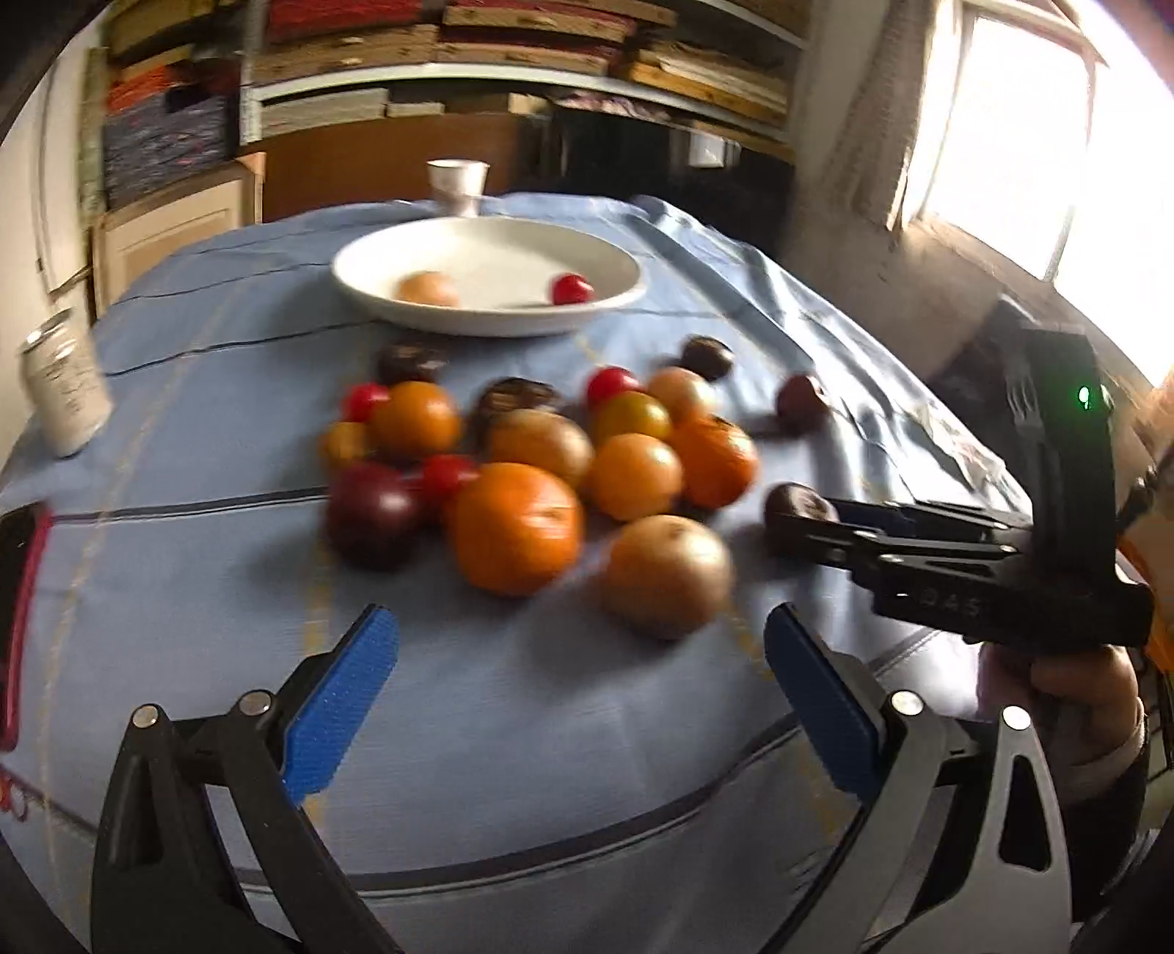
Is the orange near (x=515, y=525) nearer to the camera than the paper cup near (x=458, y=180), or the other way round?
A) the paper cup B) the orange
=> B) the orange
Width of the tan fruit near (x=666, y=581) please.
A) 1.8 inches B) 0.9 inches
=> A) 1.8 inches
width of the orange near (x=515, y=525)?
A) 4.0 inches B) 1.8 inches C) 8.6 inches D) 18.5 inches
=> B) 1.8 inches
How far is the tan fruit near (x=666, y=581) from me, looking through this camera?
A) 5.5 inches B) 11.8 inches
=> A) 5.5 inches
